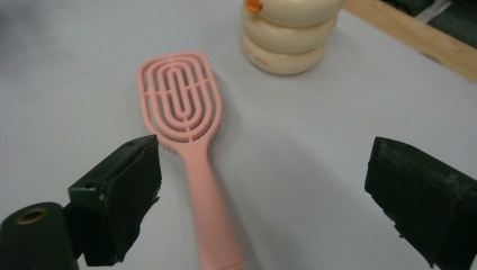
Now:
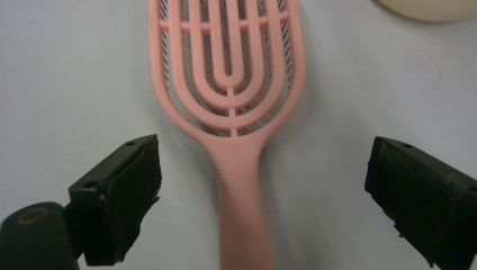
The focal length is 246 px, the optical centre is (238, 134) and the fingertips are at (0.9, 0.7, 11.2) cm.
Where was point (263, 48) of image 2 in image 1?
[199, 97]
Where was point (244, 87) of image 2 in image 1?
[192, 116]
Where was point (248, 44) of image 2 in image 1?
[191, 97]
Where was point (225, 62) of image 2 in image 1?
[180, 106]
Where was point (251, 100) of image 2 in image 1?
[197, 121]
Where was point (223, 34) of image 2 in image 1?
[178, 94]
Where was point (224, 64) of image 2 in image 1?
[180, 107]
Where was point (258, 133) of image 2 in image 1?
[203, 138]
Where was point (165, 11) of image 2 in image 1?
[147, 88]
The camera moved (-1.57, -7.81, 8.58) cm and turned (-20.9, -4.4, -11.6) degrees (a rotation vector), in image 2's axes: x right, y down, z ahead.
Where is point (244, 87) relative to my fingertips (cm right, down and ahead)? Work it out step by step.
In image 1: (192, 116)
Lens distortion: small
Without the rotation = (192, 116) rotated by (20.9, 4.4, 11.6) degrees = (222, 12)
Disparity in y = 12 - 87 = -75 px
Pixels from centre = 12 - 134 = -122 px
Depth = (focal length * move down - pixels from centre * move ahead) / disparity = (246 * (-7.81) - (-122) * 8.58) / (-75) = (-1921.26 - (-1046.76)) / (-75) = -874.5 / (-75) = 11.7 cm
Right of the camera = (x - centre x) * depth / focal length = (244 - 238) * 11.7 / 246 = 0.3 cm
Down from the camera = (y - centre y) * depth / focal length = (87 - 134) * 11.7 / 246 = -2.2 cm
Offset = (right, down, depth) - fingertips = (0.3, -2.2, 11.7) - (0.9, 0.7, 11.2) = (-0.6, -2.9, 0.5) cm
Would the fingertips close on that exact spot? no
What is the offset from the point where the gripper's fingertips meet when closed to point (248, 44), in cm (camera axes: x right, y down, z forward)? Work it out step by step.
In image 1: (191, 97)
Lens distortion: small
Without the rotation = (191, 97) rotated by (20.9, 4.4, 11.6) degrees = (225, -12)
Disparity in y = -12 - 44 = -56 px
Pixels from centre = -12 - 134 = -146 px
Depth = (focal length * move down - pixels from centre * move ahead) / disparity = (246 * (-7.81) - (-146) * 8.58) / (-56) = (-1921.26 - (-1252.68)) / (-56) = -668.58 / (-56) = 11.9 cm
Right of the camera = (x - centre x) * depth / focal length = (248 - 238) * 11.9 / 246 = 0.5 cm
Down from the camera = (y - centre y) * depth / focal length = (44 - 134) * 11.9 / 246 = -4.4 cm
Offset = (right, down, depth) - fingertips = (0.5, -4.4, 11.9) - (0.9, 0.7, 11.2) = (-0.4, -5.1, 0.7) cm
Would the fingertips close on that exact spot? no
